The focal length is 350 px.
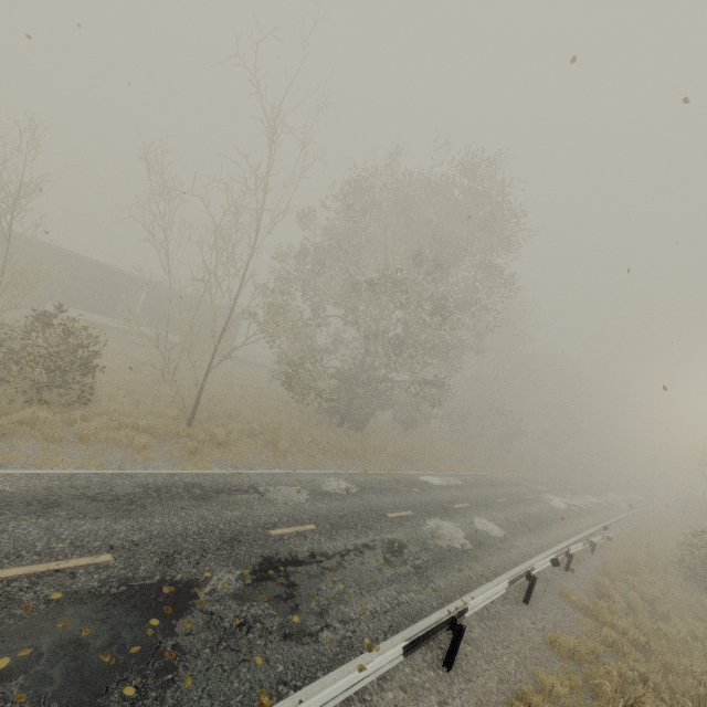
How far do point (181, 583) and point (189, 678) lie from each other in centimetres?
177

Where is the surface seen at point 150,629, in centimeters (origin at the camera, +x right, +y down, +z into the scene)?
(-312, 424, 544)

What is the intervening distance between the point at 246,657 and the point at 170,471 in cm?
645

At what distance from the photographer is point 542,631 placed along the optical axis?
953 centimetres

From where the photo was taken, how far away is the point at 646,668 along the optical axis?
29.2 ft

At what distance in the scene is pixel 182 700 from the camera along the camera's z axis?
15.4ft

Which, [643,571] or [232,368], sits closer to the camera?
[643,571]

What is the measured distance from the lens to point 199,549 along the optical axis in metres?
7.53

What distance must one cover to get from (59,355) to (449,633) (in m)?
15.5

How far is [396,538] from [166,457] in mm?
7951

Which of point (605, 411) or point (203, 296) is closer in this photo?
point (203, 296)

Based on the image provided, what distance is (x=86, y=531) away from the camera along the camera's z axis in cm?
692

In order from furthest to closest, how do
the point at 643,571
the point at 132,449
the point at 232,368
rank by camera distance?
the point at 232,368 > the point at 643,571 > the point at 132,449

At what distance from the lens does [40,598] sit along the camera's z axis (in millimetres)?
5297

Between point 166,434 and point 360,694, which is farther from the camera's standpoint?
point 166,434

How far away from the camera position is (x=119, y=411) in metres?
13.4

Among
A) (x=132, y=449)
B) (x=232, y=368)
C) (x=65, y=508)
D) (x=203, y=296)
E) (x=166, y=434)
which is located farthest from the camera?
(x=232, y=368)

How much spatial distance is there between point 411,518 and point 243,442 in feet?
25.8

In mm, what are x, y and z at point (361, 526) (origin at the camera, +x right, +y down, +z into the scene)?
(262, 5460, 11164)

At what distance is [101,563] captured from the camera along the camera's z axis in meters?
6.28
